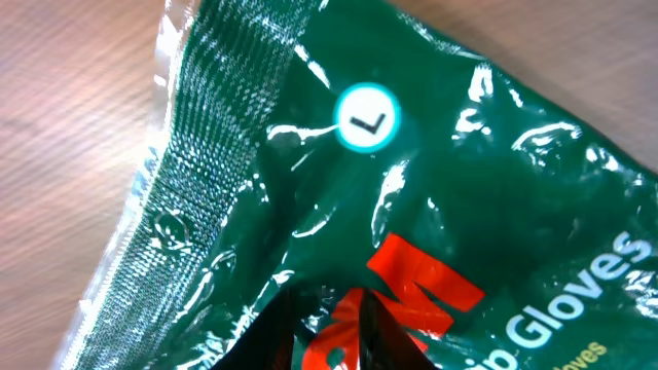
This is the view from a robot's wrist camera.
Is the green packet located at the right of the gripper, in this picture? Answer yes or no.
yes
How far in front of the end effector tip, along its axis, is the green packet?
Around 13 millimetres to go.
